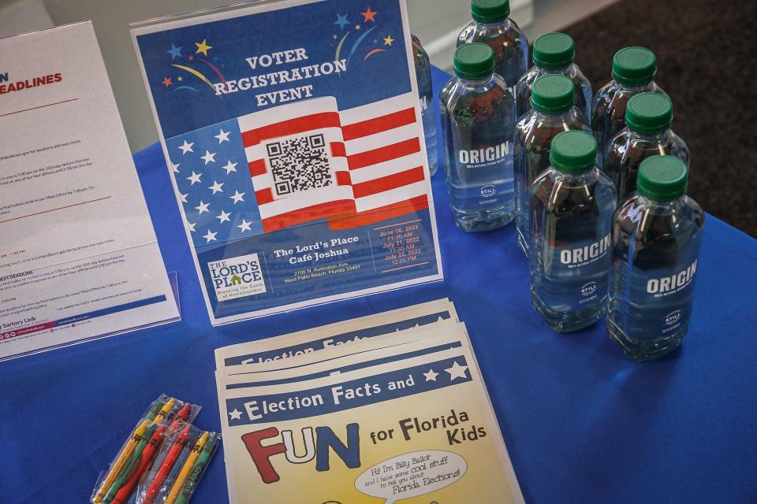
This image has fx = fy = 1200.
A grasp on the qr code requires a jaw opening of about 0.049m.
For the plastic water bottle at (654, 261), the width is 0.066m.
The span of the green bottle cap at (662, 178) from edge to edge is 0.038m.
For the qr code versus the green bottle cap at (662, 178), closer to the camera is the green bottle cap.
